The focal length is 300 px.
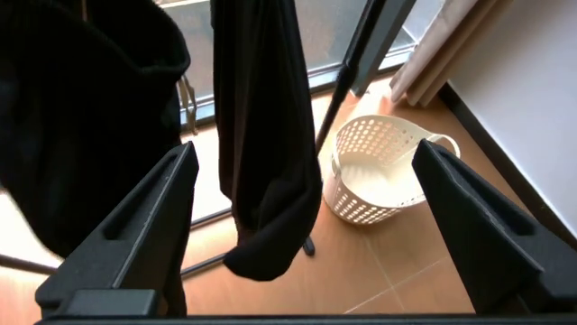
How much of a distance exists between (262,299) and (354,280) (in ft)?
1.17

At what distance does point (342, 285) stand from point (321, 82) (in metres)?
0.95

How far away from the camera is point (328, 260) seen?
114.6 cm

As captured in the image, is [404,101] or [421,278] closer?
[421,278]

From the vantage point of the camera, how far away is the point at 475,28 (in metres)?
1.13

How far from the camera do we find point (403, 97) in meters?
1.60

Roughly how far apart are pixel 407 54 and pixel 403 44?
70mm

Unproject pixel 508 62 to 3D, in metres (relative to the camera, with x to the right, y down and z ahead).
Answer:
(0.976, -0.444, 1.274)

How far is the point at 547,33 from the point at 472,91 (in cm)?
39.2

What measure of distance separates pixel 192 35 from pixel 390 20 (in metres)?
0.77

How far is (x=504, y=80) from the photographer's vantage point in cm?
131.7

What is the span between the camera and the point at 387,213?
3.436 ft

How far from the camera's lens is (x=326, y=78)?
1.50 metres

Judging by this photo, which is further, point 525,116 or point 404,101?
point 404,101

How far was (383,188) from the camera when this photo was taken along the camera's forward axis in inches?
51.49

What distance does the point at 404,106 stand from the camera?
1.57 metres

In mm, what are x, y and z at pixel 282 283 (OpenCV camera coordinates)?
(-14, 445, 1089)

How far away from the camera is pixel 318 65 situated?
1.48 m

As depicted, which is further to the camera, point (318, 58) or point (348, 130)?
point (318, 58)

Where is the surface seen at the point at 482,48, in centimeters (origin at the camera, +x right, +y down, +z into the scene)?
(91.7, -53.8, 135.2)

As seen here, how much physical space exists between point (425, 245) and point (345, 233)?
34.1 cm
